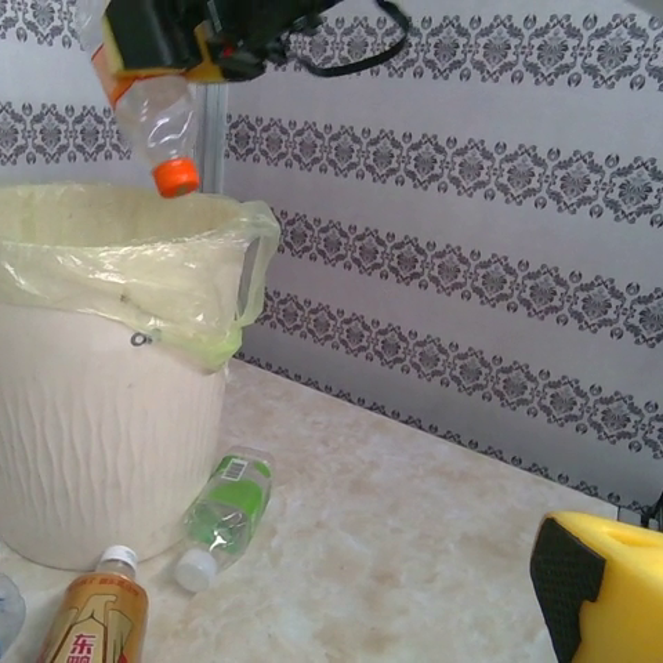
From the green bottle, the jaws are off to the right as seen in the photo.
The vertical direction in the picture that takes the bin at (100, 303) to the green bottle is down.
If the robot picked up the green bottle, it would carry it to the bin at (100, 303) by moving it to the left in the frame.
